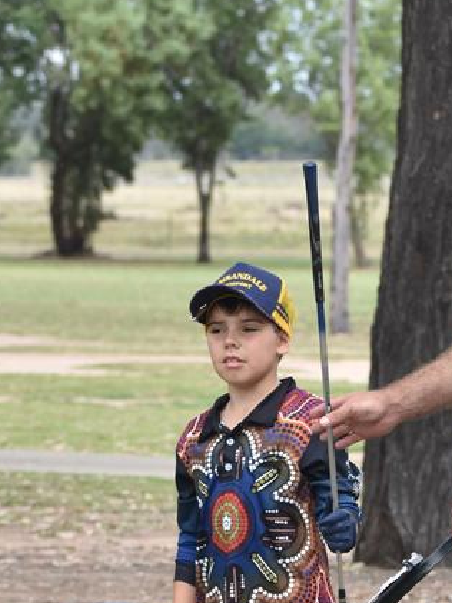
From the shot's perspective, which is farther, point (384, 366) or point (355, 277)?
point (355, 277)

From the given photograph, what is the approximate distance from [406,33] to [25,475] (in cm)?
521

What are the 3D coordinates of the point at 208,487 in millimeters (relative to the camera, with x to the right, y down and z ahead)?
(-40, 418, 4857)

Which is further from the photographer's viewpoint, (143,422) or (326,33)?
(326,33)

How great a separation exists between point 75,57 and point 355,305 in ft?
90.4

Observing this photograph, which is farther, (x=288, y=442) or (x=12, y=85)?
(x=12, y=85)

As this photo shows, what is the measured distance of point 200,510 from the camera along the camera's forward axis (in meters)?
4.89

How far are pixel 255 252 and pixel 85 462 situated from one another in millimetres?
63859

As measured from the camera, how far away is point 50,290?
168 feet

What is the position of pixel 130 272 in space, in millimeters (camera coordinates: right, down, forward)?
(-2815, -866, 64651)

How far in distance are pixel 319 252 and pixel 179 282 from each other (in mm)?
52661

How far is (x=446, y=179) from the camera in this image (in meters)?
11.3

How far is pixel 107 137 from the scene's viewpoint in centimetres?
7374

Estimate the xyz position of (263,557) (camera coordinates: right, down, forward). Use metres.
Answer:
(0.08, 0.57, 4.78)

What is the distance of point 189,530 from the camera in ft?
16.0

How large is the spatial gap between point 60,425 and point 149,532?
6550mm

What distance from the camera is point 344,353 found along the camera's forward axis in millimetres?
30354

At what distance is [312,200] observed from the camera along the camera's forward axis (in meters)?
4.45

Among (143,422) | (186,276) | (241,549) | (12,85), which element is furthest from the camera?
(12,85)

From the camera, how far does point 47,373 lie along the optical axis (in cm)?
2534

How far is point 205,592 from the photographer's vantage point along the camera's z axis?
4881 mm

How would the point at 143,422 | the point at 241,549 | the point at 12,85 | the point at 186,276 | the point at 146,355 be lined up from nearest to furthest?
1. the point at 241,549
2. the point at 143,422
3. the point at 146,355
4. the point at 186,276
5. the point at 12,85

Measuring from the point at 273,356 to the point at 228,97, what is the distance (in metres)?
69.0
